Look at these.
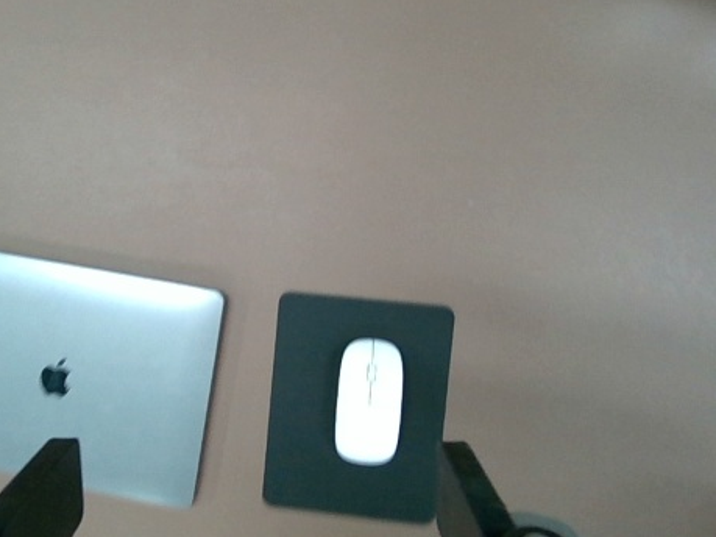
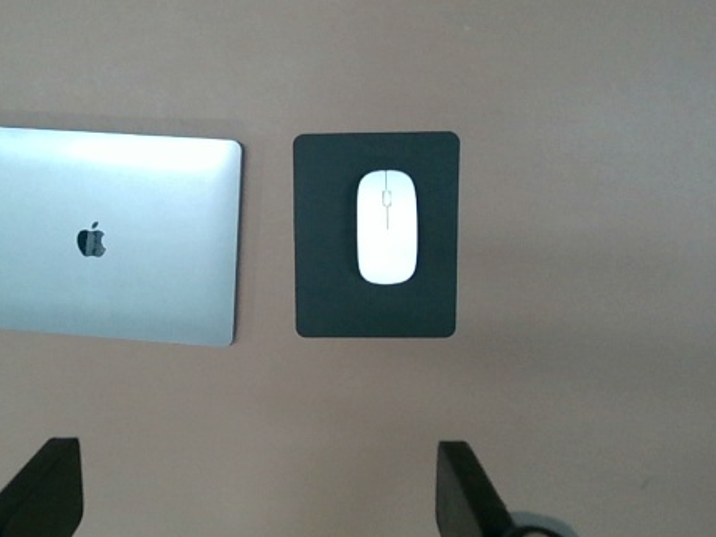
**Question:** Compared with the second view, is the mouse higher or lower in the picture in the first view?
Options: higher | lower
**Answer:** lower

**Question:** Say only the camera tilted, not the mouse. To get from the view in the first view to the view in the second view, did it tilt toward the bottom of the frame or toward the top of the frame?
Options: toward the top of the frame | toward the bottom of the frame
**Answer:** toward the bottom of the frame

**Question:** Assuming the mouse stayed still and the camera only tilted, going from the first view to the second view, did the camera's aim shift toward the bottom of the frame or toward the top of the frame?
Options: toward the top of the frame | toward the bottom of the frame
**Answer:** toward the bottom of the frame

